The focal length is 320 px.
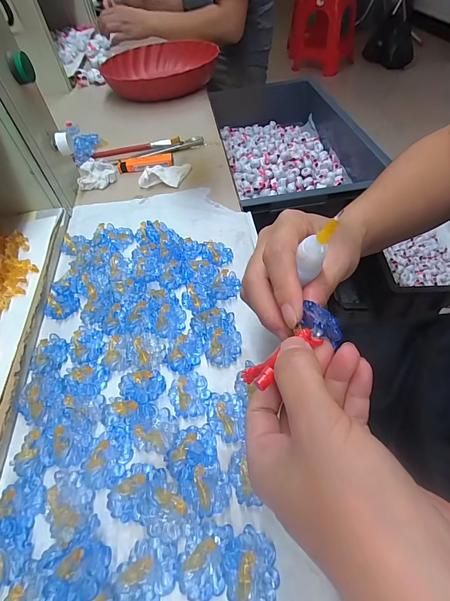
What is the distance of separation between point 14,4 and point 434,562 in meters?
0.923

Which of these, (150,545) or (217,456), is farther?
(217,456)

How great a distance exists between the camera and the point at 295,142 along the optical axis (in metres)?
0.890

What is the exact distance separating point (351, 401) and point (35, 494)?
0.212m

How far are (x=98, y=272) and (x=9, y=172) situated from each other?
0.160 m

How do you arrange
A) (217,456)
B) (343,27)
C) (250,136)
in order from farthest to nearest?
(343,27)
(250,136)
(217,456)

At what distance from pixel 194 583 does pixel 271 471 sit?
0.103 meters

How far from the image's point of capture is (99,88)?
73.1 cm

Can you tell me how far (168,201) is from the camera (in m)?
0.412

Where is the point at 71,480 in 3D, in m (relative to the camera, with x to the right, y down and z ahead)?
(-0.104, 0.122, 0.217)

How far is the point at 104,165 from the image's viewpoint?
0.460m

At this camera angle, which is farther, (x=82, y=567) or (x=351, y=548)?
(x=82, y=567)

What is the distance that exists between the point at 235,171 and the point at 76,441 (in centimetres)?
73.2

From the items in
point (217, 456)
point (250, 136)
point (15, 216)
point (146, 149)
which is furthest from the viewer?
point (250, 136)

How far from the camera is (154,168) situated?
0.438 metres

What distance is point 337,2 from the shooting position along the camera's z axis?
1.958m

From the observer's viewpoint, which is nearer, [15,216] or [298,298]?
[298,298]

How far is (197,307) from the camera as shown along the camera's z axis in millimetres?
293

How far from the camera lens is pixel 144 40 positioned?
2.814 feet

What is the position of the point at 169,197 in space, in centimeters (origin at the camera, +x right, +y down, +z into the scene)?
(-7.2, -13.5, 41.8)

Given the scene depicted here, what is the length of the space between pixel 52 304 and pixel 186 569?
0.243 metres

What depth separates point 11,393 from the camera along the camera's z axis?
0.247 metres

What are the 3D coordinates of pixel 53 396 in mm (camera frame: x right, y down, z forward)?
(-134, 75, 249)
